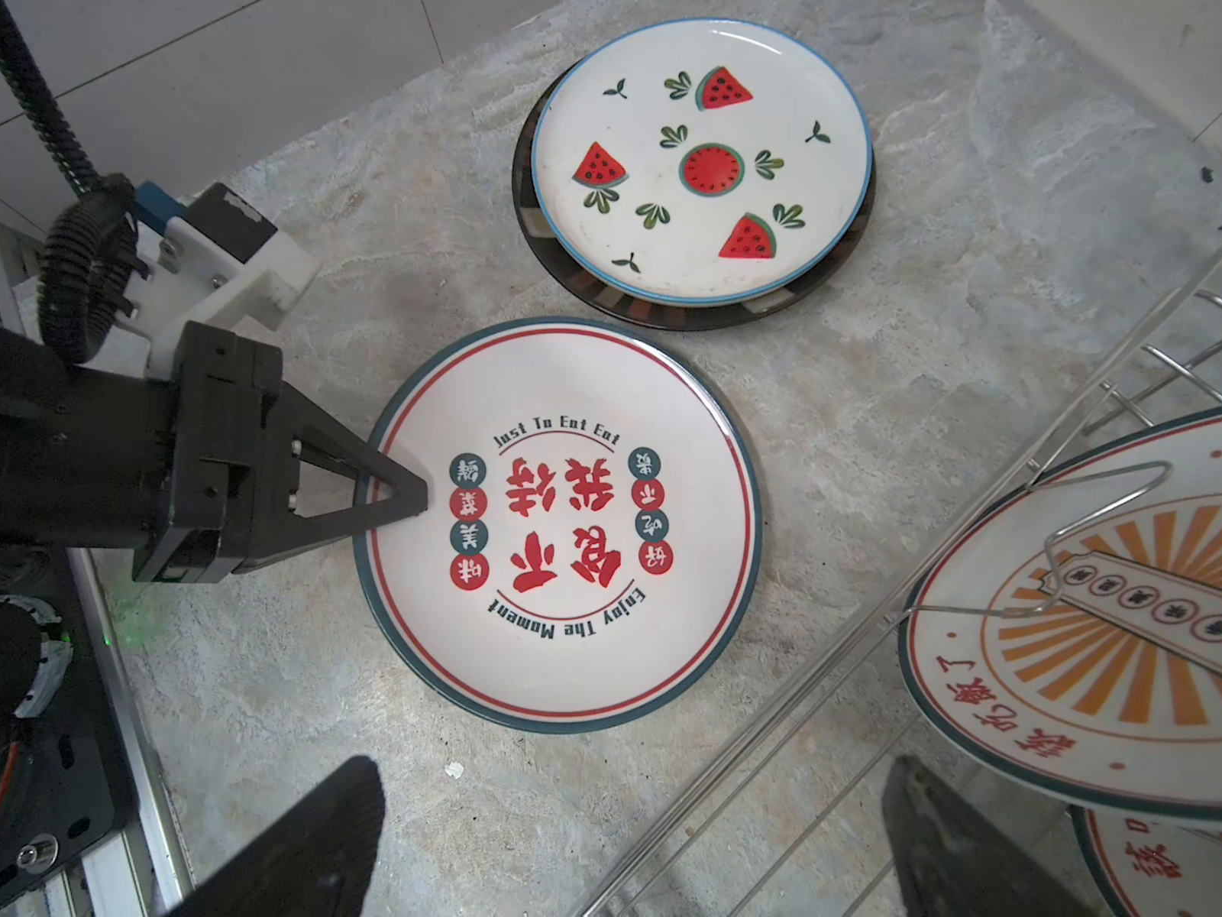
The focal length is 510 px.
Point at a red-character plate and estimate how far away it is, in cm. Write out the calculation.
Position in the image: (561, 594)
Edges: (527, 728), (593, 323)
Size in pixels = √((593 - 527)² + (728 - 323)²) = 410 px
True size ≈ 20.1 cm
Distance = focal length × true size / size in pixels = 510 × 20.1 / 410 = 25.0 cm
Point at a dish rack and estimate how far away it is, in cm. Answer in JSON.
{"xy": [688, 829], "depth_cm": 24.3}
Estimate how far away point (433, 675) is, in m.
0.246
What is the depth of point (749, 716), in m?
0.254
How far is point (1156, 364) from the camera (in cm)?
29.7
